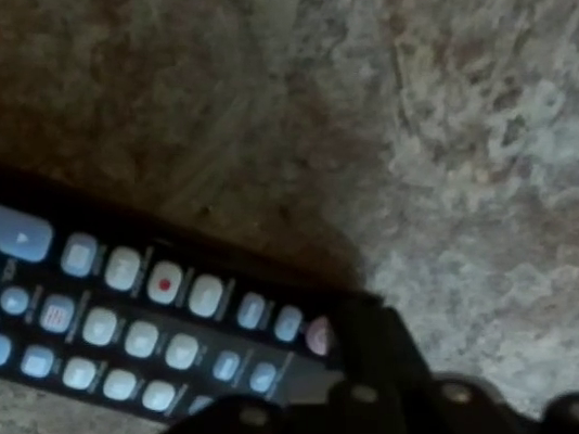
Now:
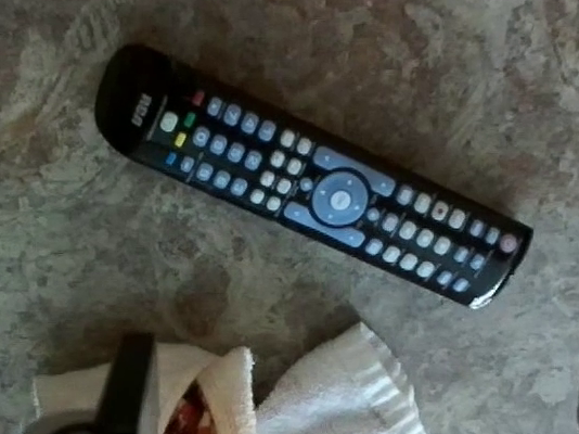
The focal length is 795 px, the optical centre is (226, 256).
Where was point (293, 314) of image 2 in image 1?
out of view
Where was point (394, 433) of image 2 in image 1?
out of view
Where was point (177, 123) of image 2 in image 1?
out of view
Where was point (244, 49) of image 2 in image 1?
out of view
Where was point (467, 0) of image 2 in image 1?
out of view
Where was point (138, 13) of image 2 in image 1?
out of view
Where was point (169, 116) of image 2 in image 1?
out of view
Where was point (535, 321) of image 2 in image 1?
out of view
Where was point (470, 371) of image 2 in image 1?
out of view
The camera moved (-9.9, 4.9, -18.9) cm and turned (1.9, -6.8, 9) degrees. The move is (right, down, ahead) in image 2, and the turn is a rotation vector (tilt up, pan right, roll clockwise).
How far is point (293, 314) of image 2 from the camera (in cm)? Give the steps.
Match in image 1: out of view, so can't triangulate
Estimated depth ≈ 41.3 cm
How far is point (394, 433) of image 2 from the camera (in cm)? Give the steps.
Match in image 1: out of view, so can't triangulate
Estimated depth ≈ 41.6 cm
